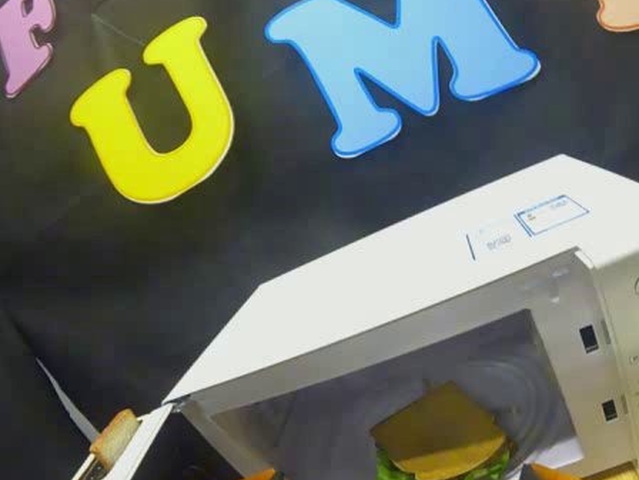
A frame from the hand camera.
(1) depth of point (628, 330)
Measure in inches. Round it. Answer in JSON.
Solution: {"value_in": 9}
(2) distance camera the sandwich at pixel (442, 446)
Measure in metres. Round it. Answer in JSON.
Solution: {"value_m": 0.33}
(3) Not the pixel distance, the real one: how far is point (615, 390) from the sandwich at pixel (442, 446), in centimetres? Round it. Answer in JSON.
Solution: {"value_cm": 15}
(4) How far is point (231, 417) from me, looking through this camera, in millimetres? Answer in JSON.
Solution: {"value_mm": 361}
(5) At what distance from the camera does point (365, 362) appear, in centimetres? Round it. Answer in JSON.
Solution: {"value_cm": 29}
